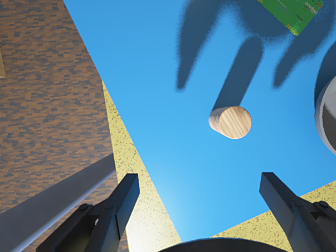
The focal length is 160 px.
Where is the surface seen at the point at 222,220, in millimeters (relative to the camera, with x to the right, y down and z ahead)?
(78, 131, 218)

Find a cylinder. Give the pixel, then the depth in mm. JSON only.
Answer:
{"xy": [231, 121], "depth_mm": 143}

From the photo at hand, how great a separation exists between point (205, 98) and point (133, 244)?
0.734ft

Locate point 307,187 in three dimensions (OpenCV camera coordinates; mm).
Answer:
(196, 87, 201)

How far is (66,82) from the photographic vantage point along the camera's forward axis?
1.17 metres

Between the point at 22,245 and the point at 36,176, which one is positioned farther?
the point at 36,176

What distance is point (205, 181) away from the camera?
0.710ft

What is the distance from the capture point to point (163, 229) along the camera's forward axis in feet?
0.75

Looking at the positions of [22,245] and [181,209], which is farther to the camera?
[22,245]

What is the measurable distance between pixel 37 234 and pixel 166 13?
1.708 feet

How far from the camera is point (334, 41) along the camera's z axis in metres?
0.18

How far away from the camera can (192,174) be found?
218 mm

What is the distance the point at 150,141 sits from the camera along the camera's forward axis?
221mm

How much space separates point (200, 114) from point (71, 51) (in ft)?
4.04

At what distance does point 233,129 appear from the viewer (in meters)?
0.14

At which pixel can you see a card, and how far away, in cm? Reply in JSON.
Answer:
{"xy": [290, 8], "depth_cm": 18.7}

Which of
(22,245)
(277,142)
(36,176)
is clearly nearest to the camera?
(277,142)

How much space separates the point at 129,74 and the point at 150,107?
4.9 cm

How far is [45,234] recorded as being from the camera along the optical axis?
1272mm
